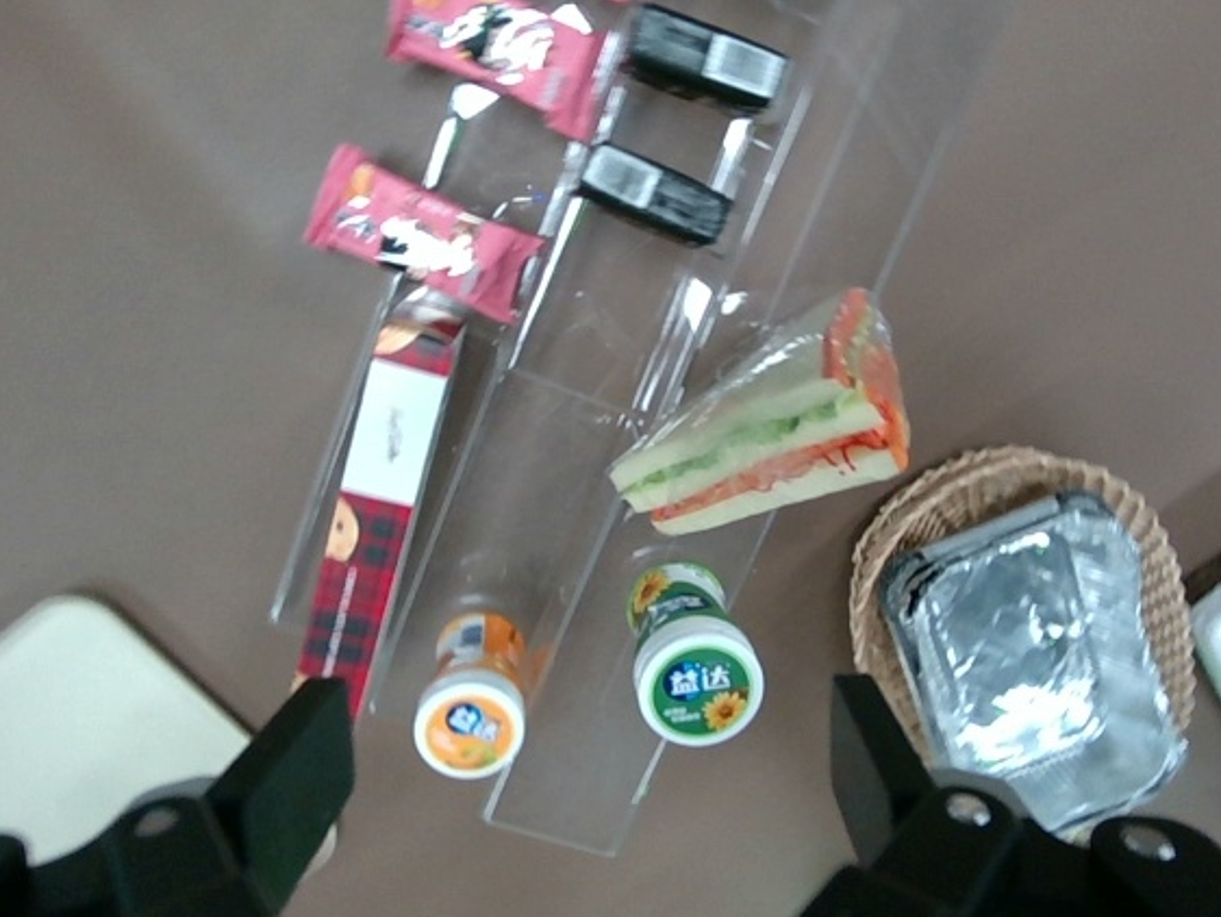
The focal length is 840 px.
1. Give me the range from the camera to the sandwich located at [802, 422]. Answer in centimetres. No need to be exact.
32 cm
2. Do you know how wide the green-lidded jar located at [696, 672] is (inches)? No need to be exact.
2 in
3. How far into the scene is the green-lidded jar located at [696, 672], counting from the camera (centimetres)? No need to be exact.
36 cm
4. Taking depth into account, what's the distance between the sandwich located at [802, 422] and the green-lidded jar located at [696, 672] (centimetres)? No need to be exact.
12 cm
